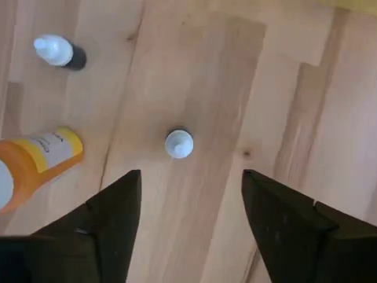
> Can you tell me how I should move the hand, sideways, vertically and forward or back, to get to the white collar near (x=1, y=176)?
[1] right: 3.1in, then up: 0.3in, then back: 0.2in
[2] left: 3.1in, then up: 0.3in, then back: 0.2in
2
